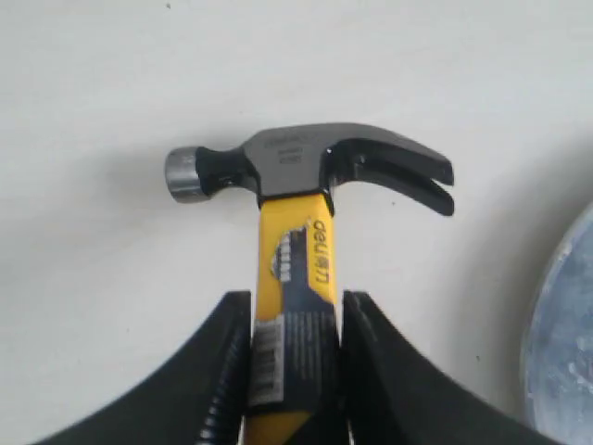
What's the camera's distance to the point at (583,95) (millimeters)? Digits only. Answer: 195
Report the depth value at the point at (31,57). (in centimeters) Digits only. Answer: 21
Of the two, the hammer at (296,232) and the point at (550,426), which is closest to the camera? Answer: hammer at (296,232)
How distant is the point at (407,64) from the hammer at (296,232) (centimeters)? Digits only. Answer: 12
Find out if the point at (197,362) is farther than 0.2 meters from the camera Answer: no
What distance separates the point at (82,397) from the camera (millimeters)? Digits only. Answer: 216
